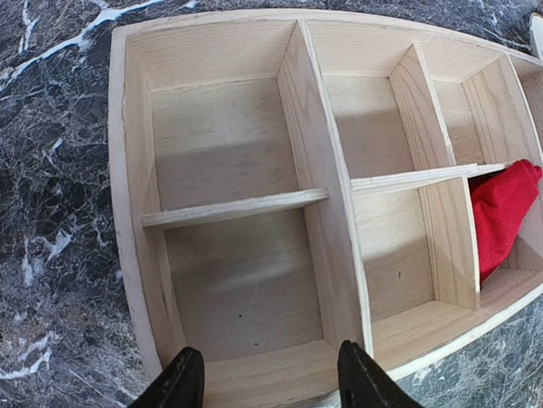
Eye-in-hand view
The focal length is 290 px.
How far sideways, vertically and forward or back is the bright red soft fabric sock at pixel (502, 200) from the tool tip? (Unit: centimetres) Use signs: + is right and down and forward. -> (+13.9, -3.3, +6.1)
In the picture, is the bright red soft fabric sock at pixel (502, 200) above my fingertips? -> yes
